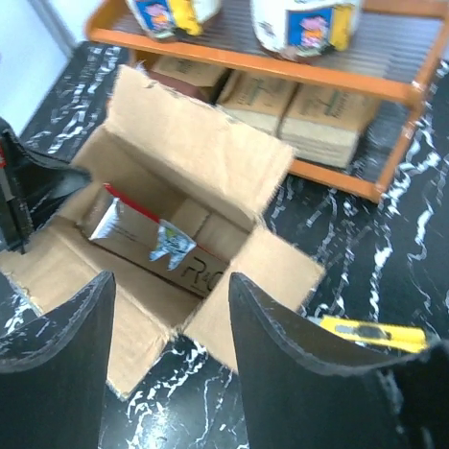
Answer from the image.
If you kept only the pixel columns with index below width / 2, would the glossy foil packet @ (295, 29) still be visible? no
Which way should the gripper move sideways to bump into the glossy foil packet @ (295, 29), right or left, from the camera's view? right
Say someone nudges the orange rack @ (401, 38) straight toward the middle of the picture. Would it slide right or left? left
